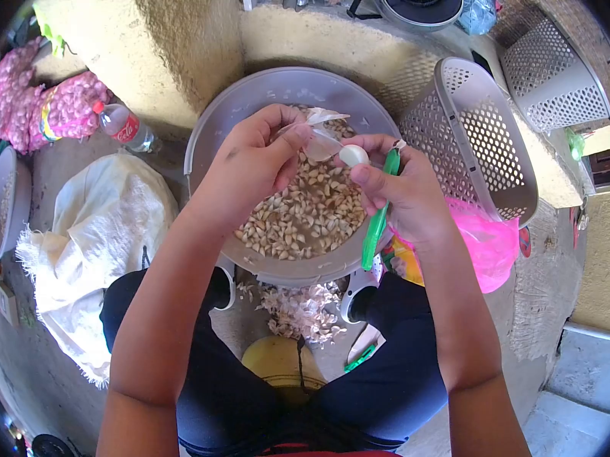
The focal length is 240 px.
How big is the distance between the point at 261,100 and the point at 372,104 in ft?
1.03

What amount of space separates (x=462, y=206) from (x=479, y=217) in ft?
0.25

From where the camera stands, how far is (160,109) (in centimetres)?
41.8

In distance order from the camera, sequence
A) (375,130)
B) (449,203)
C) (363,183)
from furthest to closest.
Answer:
1. (375,130)
2. (449,203)
3. (363,183)

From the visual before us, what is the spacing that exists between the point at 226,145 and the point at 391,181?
0.418ft

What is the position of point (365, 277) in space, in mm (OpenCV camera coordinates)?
(175, 140, 651)

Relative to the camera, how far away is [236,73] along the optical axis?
57.2 cm

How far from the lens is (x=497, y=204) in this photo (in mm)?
544

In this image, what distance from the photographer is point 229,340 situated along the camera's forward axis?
65.4cm

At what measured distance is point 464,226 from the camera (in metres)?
0.40

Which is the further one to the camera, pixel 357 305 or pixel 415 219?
pixel 357 305

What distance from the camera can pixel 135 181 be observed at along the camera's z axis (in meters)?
0.40

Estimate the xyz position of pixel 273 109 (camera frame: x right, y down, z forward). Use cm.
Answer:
(-2.6, -9.7, 17.3)

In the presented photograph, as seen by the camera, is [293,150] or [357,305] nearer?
[293,150]

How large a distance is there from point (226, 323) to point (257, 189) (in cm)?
62.0

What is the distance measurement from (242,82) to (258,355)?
0.70 m

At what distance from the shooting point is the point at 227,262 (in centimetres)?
60.3

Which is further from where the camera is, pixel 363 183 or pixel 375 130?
pixel 375 130

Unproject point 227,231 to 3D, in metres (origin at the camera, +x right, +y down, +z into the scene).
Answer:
(-0.061, 0.002, 0.177)

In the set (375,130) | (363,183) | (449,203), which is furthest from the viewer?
(375,130)

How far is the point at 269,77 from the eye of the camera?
53.4 cm

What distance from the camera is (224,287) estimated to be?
58.4 centimetres

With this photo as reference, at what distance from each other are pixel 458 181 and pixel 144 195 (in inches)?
26.92
